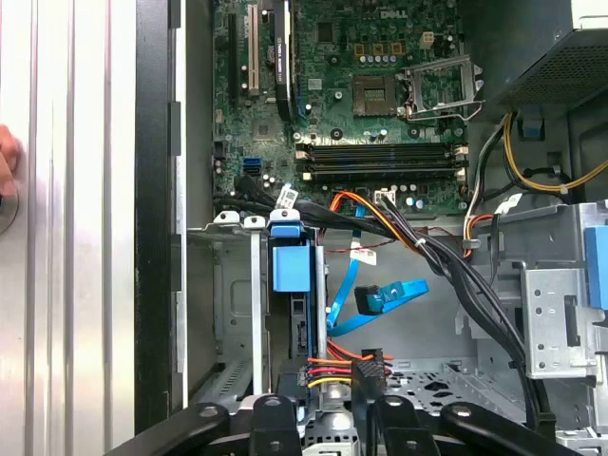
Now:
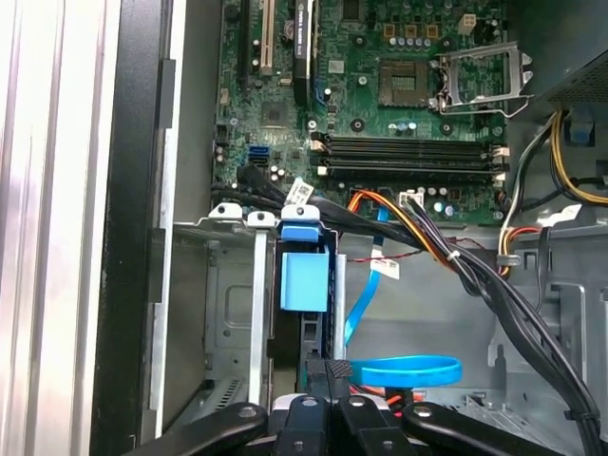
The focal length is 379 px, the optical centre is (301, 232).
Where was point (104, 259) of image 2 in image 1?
[136, 260]
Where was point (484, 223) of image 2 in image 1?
[451, 213]
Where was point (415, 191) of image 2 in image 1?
[388, 189]
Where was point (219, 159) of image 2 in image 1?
[218, 171]
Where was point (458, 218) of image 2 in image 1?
[428, 210]
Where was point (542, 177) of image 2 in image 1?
[500, 170]
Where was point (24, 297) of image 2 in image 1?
[55, 301]
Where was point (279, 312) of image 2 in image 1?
[273, 294]
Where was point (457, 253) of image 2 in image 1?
[423, 240]
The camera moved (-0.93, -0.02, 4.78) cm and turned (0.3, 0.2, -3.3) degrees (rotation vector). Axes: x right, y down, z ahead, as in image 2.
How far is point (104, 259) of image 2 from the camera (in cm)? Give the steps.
Same point in image 1: (136, 260)
Lens distortion: small
Corrected for the turn = (136, 260) rotated by (-0.3, -0.2, 3.3) degrees = (133, 252)
Parallax in x = 133 − 104 = 29 px
Pixels from centre = 133 − 301 = -168 px
Depth = (focal length × move right − pixels from centre × move ahead) / parallax = (379 × (-0.93) − (-168) × 4.78) / 29 = (-352.47 − (-803.04)) / 29 = 450.57 / 29 = 15.5 cm
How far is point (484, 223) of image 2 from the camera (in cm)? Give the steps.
Same point in image 1: (451, 213)
Lens distortion: small
Corrected for the turn = (451, 213) rotated by (-0.3, -0.2, 3.3) degrees = (450, 224)
Parallax in x = 450 − 484 = -34 px
Pixels from centre = 450 − 301 = 149 px
Depth = (focal length × move right − pixels from centre × move ahead) / parallax = (379 × (-0.93) − 149 × 4.78) / (-34) = (-352.47 − 712.22) / (-34) = -1064.69 / (-34) = 31.3 cm
